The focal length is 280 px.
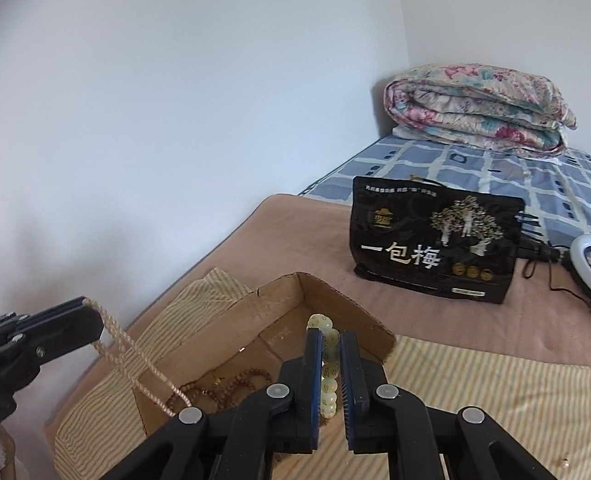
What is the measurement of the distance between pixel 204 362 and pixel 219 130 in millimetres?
425

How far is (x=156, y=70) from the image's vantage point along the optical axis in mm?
378

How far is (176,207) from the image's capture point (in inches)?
19.32

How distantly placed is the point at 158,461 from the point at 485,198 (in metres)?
0.366

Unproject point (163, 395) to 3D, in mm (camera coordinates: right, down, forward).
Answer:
(-169, 185, 282)

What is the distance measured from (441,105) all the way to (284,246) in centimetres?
81.1

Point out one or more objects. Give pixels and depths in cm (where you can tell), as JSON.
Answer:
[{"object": "cardboard box", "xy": [278, 302], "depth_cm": 36.2}, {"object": "pale green bead bracelet", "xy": [329, 370]}]

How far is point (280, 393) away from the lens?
7.4 cm

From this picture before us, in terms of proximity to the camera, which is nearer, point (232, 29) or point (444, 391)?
point (444, 391)

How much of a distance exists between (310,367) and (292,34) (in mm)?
756

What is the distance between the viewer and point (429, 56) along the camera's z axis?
1.106m

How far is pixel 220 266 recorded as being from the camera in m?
0.510

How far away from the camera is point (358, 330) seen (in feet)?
0.992

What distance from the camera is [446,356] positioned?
272mm

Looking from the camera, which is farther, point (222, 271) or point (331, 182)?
point (331, 182)

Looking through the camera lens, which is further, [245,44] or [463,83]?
[463,83]

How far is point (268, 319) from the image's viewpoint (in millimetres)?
359

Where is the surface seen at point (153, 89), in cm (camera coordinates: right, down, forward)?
(-24.9, -25.9, 38.8)
